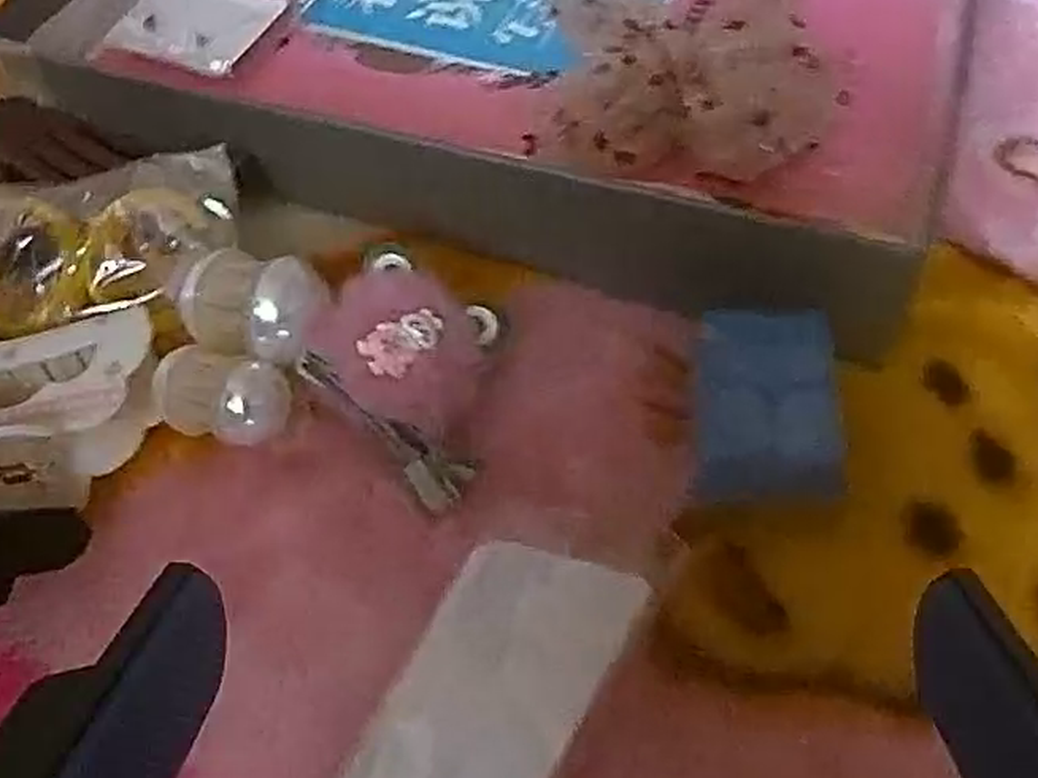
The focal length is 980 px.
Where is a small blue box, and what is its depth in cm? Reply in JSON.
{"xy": [767, 400], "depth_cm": 19.6}
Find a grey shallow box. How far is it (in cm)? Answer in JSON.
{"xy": [678, 250], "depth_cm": 22.4}
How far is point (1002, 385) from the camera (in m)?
0.23
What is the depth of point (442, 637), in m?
0.17
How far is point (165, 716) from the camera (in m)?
0.09
